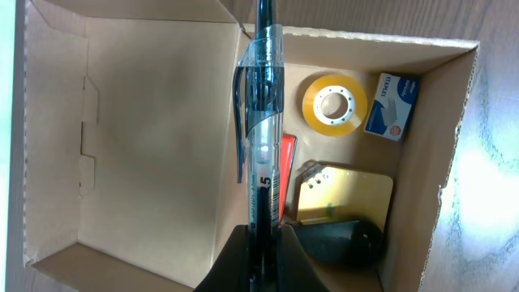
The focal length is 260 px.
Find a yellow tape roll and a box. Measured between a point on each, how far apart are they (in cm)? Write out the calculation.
Yellow tape roll: at (339, 84), depth ≈ 23.2 cm
Box: at (397, 88), depth ≈ 22.1 cm
Difference in the image plane ≈ 4.7 cm
Depth difference = 23.2 − 22.1 = 1.1 cm
Total distance = √(difference in the image plane² + depth difference²) = √(4.7² + 1.1²) = 4.8 cm
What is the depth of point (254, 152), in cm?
8.2
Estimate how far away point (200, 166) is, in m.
0.187
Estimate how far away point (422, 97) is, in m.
0.205
